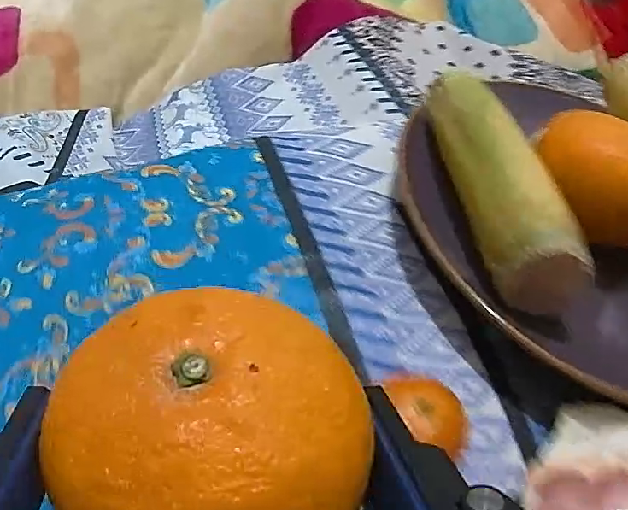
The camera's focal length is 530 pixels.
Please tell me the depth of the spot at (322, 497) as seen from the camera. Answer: 3.1 inches
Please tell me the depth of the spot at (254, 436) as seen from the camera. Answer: 3.1 inches
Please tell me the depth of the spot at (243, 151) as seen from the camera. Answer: 9.0 inches
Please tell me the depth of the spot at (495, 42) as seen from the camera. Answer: 19.1 inches
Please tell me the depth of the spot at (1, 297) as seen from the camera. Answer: 6.4 inches
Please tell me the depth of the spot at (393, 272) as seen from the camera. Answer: 7.5 inches
